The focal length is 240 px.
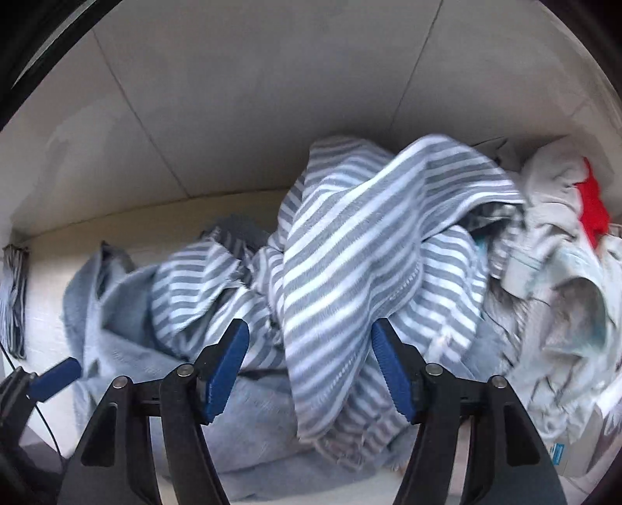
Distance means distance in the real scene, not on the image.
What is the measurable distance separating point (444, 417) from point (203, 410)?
73mm

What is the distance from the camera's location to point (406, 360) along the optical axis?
0.264 ft

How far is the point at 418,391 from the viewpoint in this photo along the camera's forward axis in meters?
0.07

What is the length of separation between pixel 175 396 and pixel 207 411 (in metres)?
0.01

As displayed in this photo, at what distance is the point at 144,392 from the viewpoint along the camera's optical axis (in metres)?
0.06

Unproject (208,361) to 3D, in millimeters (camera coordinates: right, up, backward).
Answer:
(-38, -37, -77)

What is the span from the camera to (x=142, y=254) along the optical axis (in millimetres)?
215

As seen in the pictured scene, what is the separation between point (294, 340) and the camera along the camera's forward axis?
10.1cm

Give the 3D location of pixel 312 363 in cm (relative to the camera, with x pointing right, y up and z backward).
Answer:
(0.0, -4.4, -9.8)

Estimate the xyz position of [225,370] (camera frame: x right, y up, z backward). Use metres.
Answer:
(-0.032, -0.041, -0.079)

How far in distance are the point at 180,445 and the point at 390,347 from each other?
0.08m

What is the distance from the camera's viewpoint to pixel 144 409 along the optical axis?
2.23 inches

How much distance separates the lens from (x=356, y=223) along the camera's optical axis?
0.11 meters

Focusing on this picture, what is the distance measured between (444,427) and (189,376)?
0.08 meters

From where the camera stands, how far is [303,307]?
0.344 ft

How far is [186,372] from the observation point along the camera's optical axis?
0.07m
